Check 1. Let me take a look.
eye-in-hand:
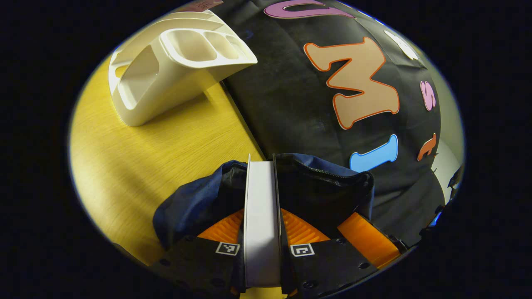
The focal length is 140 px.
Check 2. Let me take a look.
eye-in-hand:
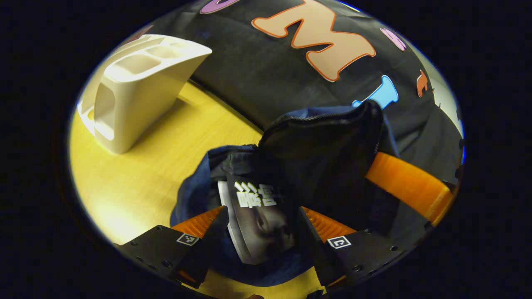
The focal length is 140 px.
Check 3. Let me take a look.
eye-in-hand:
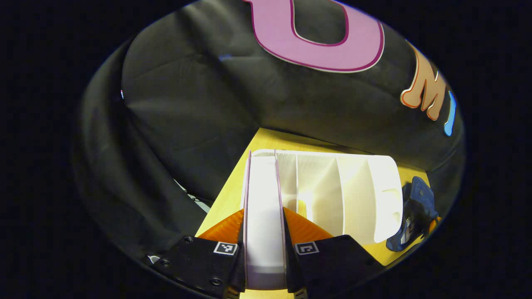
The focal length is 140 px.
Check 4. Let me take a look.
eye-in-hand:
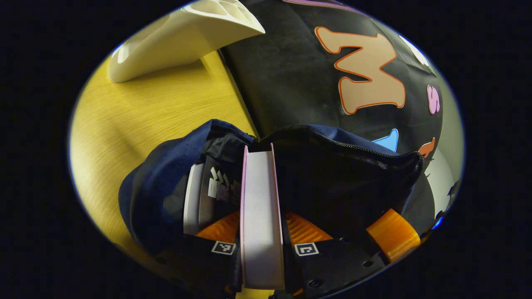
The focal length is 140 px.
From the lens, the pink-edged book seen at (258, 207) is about 4 in away.
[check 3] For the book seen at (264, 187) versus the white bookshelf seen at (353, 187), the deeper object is the white bookshelf.
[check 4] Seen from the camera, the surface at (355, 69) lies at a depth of 10 in.
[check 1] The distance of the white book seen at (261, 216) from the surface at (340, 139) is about 17 in.
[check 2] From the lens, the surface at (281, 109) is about 17 in away.
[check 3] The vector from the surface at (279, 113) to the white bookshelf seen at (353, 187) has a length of 13 in.
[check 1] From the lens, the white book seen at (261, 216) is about 4 in away.
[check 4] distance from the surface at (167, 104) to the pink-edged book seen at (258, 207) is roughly 8 in
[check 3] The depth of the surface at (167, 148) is 14 in.
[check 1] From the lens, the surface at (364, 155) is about 17 in away.
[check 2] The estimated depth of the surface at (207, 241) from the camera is 3 in.
